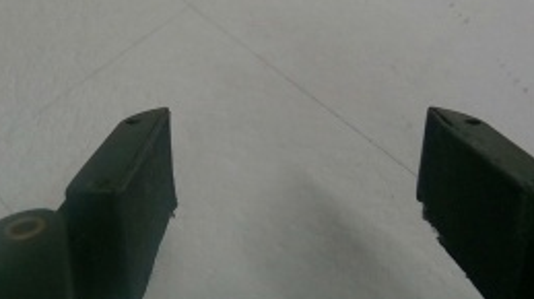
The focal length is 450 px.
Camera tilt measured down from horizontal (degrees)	64
